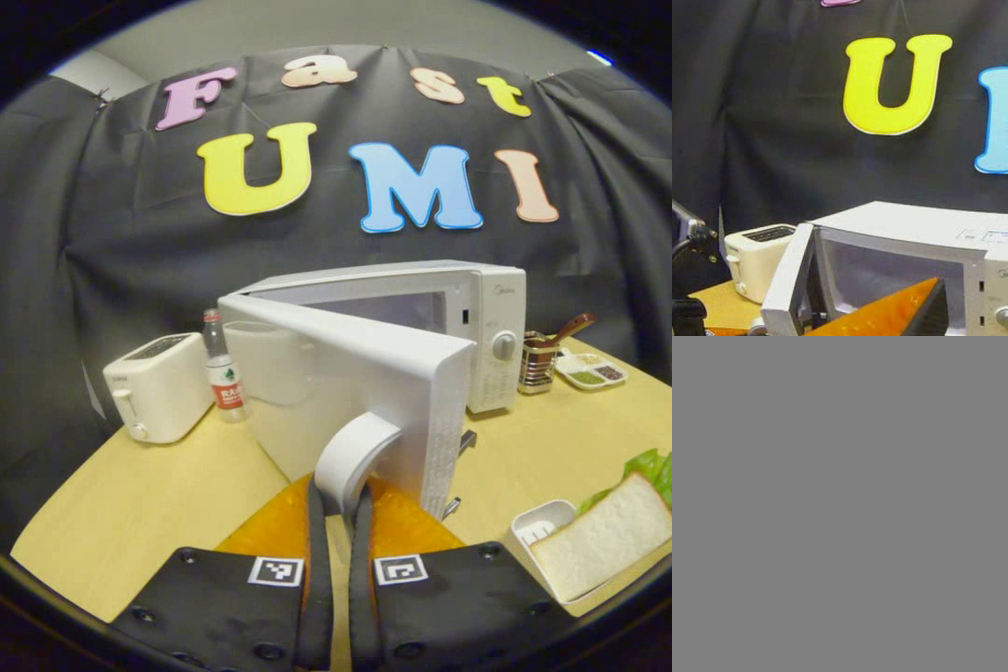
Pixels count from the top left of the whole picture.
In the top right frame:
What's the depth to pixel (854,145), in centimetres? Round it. 99 centimetres
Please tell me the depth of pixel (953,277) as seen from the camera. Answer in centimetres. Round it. 52 centimetres
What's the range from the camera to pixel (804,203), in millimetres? 1086 millimetres
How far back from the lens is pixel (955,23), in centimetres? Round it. 85 centimetres
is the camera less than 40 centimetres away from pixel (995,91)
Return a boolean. false
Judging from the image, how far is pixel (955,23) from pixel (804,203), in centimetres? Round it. 74 centimetres
